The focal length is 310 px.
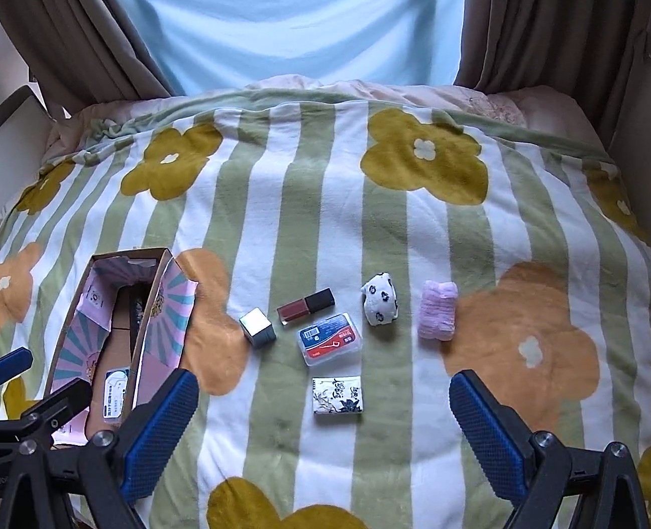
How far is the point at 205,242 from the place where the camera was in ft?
1.693

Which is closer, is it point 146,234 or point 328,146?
point 146,234

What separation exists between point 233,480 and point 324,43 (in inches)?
45.00

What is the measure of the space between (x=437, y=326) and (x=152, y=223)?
0.539 meters

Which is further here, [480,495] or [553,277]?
[553,277]

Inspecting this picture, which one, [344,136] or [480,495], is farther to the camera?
[344,136]

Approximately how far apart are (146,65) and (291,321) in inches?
39.11

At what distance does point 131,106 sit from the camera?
79.9 centimetres

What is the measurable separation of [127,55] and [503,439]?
117.6cm

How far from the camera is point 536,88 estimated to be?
623 mm

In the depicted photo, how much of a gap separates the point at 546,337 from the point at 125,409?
581 mm

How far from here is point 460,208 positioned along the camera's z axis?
1.534 feet

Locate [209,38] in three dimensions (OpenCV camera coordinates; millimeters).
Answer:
(-393, -794, 796)

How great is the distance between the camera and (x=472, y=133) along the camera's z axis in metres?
0.563

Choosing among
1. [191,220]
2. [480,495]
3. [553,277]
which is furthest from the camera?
[191,220]

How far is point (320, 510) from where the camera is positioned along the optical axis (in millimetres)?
273

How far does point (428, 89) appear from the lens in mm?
664

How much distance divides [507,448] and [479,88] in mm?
929

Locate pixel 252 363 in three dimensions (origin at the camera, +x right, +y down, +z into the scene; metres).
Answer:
(-0.103, 0.139, 0.408)

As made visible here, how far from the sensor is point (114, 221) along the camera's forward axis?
545 millimetres

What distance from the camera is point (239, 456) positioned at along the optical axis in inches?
13.09

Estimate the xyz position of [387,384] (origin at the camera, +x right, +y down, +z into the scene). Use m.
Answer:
(0.083, 0.158, 0.381)

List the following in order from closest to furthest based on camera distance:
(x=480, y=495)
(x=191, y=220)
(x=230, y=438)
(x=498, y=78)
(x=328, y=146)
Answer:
(x=480, y=495) → (x=230, y=438) → (x=191, y=220) → (x=328, y=146) → (x=498, y=78)
